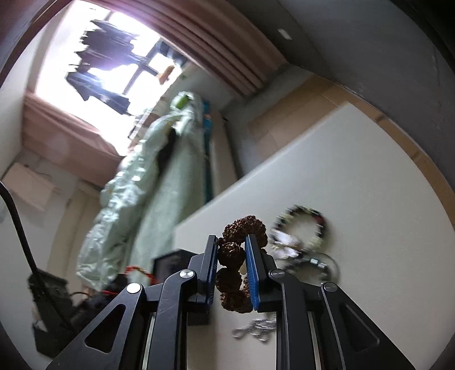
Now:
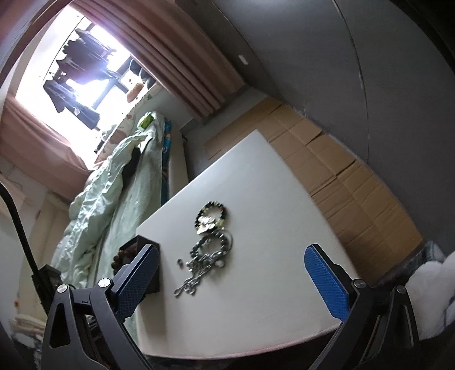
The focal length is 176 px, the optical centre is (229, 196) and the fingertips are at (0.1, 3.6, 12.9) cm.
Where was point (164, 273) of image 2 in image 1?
[217, 301]
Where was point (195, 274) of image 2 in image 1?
[270, 315]
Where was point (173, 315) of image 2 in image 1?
[229, 360]
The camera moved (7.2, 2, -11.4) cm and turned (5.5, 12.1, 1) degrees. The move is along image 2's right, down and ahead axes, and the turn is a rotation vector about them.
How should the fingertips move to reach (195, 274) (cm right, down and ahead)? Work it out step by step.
Match in image 1: (270, 315)
Lens distortion: too large to triangulate
Estimated depth ≈ 26.7 cm
Right of the camera ≈ -5.7 cm
Down from the camera ≈ 12.9 cm
Offset = (right, down, depth) - fingertips = (-5.7, 12.9, 26.7) - (0.1, 3.6, 12.9) = (-5.8, 9.3, 13.8) cm
Is that point where the fingertips would close? no
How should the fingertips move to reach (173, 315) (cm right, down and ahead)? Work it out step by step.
Match in image 1: (229, 360)
Lens distortion: too large to triangulate
Estimated depth ≈ 24.5 cm
Right of the camera ≈ -9.9 cm
Down from the camera ≈ 20.9 cm
Offset = (right, down, depth) - fingertips = (-9.9, 20.9, 24.5) - (0.1, 3.6, 12.9) = (-10.0, 17.3, 11.6) cm
Is that point where the fingertips would close? no
